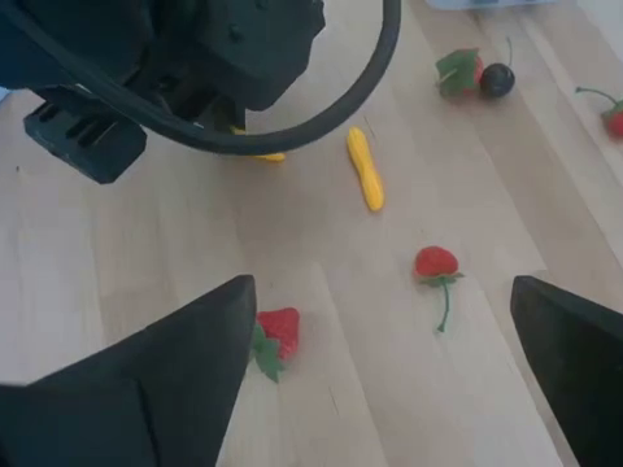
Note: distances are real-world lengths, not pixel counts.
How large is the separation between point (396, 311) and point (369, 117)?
14.9cm

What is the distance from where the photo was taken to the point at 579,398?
77 millimetres

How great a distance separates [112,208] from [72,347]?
9.5cm

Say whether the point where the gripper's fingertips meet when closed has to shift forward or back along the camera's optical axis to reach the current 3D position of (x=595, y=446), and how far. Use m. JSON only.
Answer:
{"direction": "back", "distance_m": 0.034}

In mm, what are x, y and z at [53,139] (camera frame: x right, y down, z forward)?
(-127, -47, 218)

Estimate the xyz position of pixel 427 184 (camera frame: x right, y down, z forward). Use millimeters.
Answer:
(83, -35, 292)

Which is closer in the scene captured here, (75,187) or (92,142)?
(92,142)

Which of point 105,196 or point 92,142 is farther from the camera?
point 105,196

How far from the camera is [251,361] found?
0.852 ft

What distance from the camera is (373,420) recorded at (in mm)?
241

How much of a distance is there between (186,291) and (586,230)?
0.891 ft

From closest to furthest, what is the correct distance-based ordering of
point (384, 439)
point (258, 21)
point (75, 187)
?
point (258, 21) → point (384, 439) → point (75, 187)

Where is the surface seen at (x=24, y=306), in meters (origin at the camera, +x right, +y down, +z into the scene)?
(-0.184, 0.047, 0.285)

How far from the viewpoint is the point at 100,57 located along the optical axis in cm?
13.3

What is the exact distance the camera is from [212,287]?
279mm

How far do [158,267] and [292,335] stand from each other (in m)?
0.106

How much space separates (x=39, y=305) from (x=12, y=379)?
45mm

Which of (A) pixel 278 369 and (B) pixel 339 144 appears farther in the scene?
(B) pixel 339 144

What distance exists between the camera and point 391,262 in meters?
0.274

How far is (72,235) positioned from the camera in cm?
30.1

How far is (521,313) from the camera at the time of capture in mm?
99

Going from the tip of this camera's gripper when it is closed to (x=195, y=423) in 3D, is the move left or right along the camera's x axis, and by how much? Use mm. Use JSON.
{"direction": "left", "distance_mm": 42}

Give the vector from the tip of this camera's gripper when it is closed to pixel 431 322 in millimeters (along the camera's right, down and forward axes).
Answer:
(55, 38, 150)

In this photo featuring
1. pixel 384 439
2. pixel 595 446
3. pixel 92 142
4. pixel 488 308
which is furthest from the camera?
pixel 488 308

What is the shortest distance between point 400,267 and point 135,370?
226mm

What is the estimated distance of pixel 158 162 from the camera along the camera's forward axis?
0.317 metres

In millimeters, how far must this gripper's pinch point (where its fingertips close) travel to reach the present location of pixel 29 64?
128
